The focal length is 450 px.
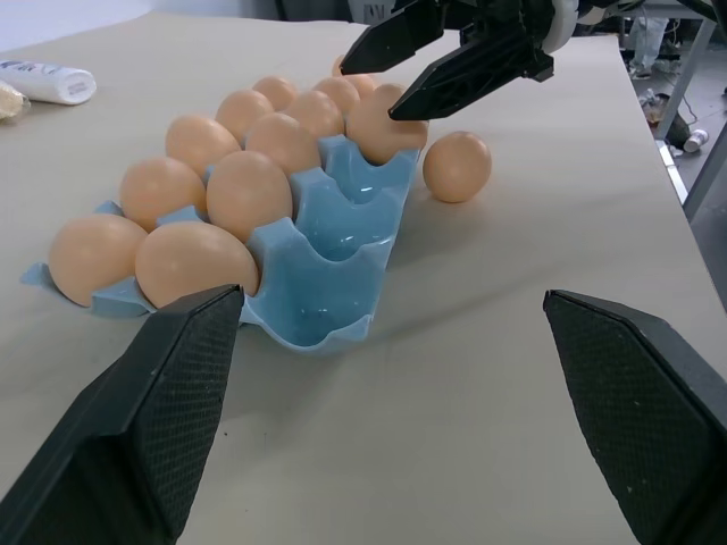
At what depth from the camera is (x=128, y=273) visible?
0.150m

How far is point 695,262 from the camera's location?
0.203m

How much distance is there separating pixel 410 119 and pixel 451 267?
0.075 m

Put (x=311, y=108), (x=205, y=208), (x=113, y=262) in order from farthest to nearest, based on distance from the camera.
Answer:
(x=311, y=108), (x=205, y=208), (x=113, y=262)

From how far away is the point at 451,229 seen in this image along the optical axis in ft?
0.734

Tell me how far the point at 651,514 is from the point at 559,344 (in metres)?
0.038

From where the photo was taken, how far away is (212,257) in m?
0.144

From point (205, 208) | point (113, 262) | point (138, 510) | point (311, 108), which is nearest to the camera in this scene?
point (138, 510)

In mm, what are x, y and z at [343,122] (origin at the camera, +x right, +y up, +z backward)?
(-10, 81, -236)

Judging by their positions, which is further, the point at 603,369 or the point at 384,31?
the point at 384,31

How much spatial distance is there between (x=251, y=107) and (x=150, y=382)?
8.32 inches

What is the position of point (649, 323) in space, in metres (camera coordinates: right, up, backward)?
(0.047, -0.008, -0.073)

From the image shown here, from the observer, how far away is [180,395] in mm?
68

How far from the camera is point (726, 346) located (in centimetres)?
15.8

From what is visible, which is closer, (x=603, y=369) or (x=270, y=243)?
(x=603, y=369)

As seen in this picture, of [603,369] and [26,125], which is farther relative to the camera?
[26,125]

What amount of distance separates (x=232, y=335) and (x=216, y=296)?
1.2cm

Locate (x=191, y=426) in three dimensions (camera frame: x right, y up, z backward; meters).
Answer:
(-0.028, -0.024, -0.072)

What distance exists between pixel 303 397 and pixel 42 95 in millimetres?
394

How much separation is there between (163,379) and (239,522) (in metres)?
0.065

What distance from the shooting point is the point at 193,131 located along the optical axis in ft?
0.683

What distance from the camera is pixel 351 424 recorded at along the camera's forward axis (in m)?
0.137

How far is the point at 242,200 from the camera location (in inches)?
6.73
